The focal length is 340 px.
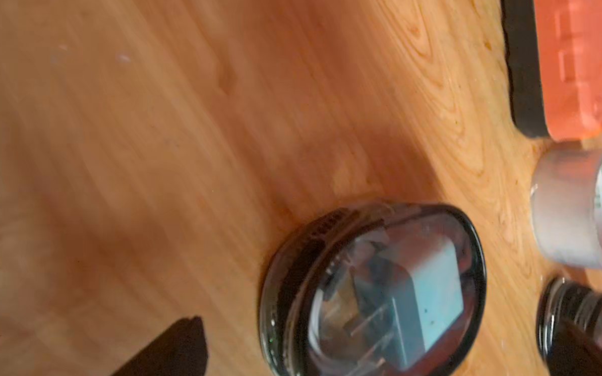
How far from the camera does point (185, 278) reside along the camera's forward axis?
0.445 feet

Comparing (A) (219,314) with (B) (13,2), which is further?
(A) (219,314)

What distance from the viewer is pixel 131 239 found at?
0.128m

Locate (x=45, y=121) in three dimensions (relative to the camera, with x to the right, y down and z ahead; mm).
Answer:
(-72, -20, 117)

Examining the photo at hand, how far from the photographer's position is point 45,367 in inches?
4.78

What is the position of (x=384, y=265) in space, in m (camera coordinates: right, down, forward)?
(0.034, 0.029, 0.136)

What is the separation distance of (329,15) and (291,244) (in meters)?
0.100

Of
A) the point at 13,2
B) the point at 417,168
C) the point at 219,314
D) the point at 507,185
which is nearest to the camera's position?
the point at 13,2

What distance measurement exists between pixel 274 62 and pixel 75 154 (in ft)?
0.239

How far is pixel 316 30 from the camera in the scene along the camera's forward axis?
15.4 cm

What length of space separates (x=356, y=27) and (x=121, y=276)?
13.6 cm

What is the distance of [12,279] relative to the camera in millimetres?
117

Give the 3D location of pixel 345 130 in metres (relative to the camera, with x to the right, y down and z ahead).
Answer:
(0.022, -0.027, 0.163)

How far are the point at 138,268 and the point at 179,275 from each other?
0.013m

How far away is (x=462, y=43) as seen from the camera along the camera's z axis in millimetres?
201

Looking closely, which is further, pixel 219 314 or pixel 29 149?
pixel 219 314

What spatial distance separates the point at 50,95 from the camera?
11.7 cm

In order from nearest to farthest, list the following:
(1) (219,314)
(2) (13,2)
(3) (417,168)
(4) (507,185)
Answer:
(2) (13,2) < (1) (219,314) < (3) (417,168) < (4) (507,185)

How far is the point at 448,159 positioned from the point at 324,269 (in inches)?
4.70

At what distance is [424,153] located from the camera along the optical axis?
18.8 centimetres

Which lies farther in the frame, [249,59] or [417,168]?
[417,168]

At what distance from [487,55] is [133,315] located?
239mm

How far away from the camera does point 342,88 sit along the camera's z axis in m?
0.162
